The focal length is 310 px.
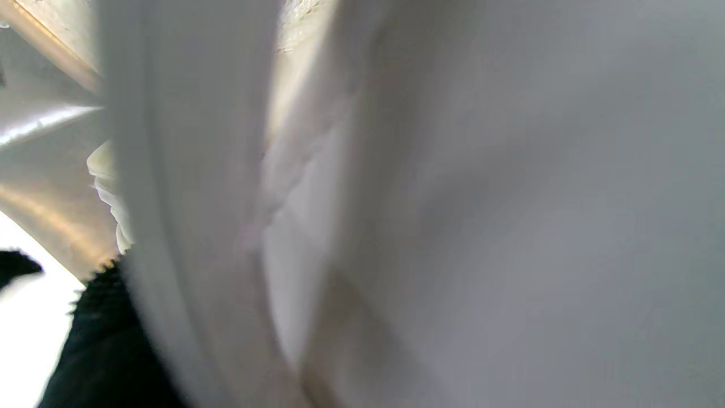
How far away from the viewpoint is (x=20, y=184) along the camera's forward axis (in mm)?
382

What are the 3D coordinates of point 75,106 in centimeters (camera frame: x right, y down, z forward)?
(-41.8, -16.1, 45.8)

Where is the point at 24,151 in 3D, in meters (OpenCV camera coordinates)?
(-0.437, -0.083, 0.401)

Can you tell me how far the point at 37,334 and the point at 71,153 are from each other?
24.1 centimetres

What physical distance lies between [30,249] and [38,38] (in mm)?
371

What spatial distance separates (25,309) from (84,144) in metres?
0.230

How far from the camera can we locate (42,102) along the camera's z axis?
44.0 cm

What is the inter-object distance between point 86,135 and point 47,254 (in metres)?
0.184

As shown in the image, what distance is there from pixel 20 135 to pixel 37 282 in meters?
0.214

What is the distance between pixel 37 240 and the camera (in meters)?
0.363

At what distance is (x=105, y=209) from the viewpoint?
40.8cm

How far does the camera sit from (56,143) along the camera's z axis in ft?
1.386

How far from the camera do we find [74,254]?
0.372 metres

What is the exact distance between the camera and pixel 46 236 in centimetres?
36.9

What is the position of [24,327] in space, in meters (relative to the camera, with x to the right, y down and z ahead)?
(-0.354, 0.121, 0.324)

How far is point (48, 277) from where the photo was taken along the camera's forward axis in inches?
13.87

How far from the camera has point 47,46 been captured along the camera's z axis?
48.5 centimetres
